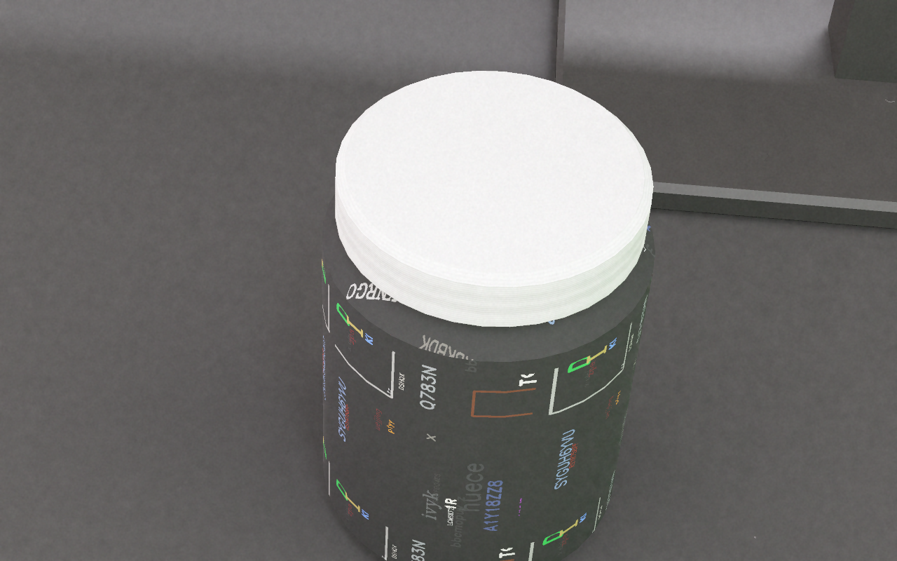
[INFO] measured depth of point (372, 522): 0.389 meters.
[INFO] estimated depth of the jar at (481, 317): 0.333 meters.
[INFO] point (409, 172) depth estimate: 0.345 meters.
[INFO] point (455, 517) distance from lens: 0.374 meters.
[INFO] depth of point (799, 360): 0.451 meters.
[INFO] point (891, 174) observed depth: 0.489 meters.
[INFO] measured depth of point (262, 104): 0.512 meters.
